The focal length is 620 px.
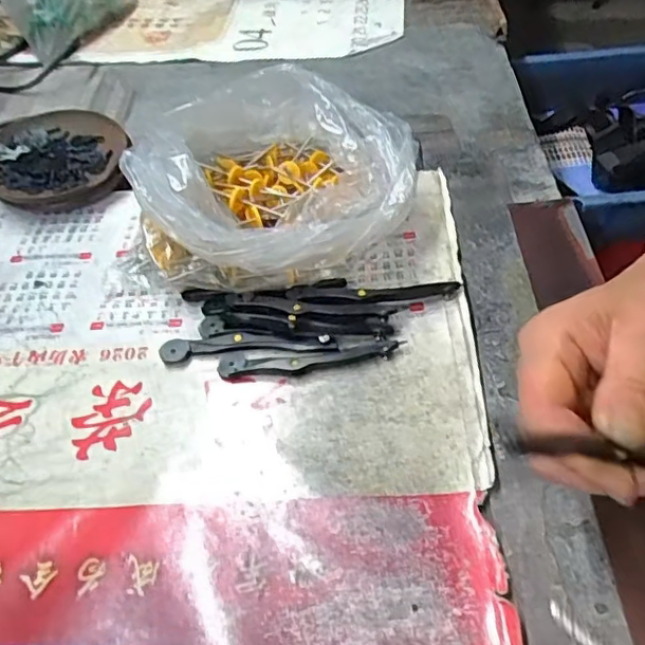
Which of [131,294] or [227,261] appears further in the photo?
[131,294]

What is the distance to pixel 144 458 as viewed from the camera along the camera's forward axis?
360 mm

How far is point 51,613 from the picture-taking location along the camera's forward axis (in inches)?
12.17

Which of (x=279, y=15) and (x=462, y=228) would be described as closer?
(x=462, y=228)

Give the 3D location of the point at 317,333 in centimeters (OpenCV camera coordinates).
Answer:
(-0.3, 0.7, 39.4)

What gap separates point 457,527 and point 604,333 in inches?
4.96

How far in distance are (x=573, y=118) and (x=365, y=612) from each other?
69.2cm

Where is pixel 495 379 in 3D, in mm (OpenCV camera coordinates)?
(104, 34, 366)

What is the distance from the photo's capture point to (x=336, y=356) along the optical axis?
0.386 meters

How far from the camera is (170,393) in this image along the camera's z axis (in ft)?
1.270

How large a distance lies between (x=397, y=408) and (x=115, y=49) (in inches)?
20.88

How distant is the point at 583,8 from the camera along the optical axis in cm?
188.3

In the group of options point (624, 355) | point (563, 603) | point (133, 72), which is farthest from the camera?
point (133, 72)

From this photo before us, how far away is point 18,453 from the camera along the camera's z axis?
1.213 feet

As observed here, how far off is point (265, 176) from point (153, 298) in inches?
4.93

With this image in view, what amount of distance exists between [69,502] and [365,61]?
48.3cm

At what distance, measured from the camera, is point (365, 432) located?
0.353m

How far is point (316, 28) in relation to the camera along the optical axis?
2.213 feet

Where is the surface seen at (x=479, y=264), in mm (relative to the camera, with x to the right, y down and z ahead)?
(111, -40, 429)

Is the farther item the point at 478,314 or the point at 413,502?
the point at 478,314

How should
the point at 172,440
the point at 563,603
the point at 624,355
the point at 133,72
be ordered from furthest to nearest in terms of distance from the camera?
the point at 133,72 → the point at 172,440 → the point at 563,603 → the point at 624,355

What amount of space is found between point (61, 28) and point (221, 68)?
17.2cm

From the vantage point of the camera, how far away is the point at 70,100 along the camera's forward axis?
0.619m
